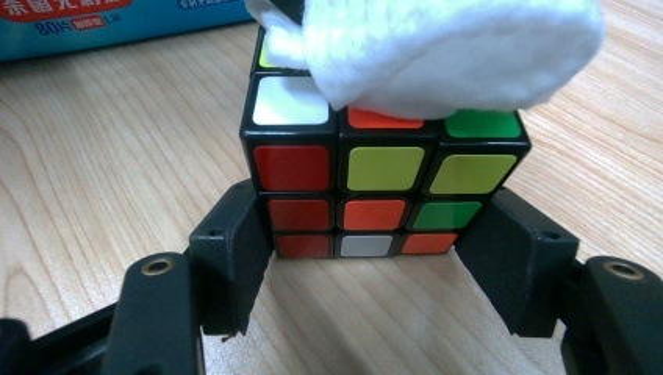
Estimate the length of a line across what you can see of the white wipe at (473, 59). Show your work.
Actual size ~ 4.5 cm
Edge pixels: (269, 59), (588, 59)
Apparent size = 588 - 269 = 319 px
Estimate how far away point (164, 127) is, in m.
0.14
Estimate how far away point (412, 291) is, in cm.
10.4
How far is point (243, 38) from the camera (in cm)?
17.6
